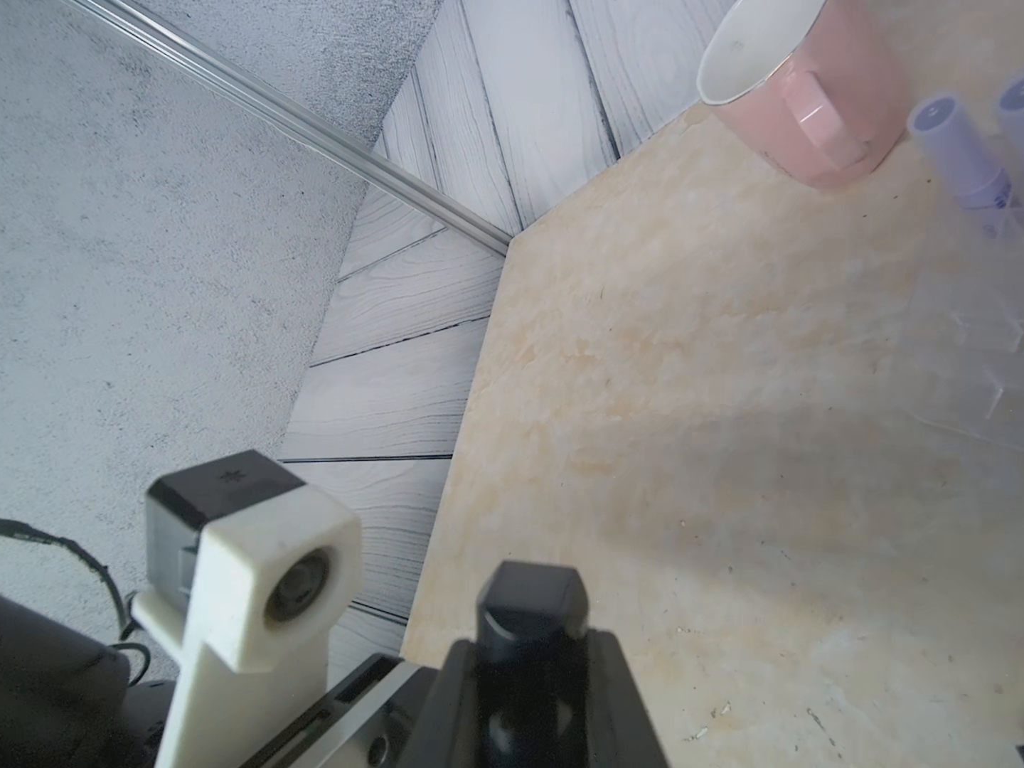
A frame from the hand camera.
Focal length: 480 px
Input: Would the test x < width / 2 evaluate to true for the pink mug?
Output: No
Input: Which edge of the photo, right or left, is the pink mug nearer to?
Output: Right
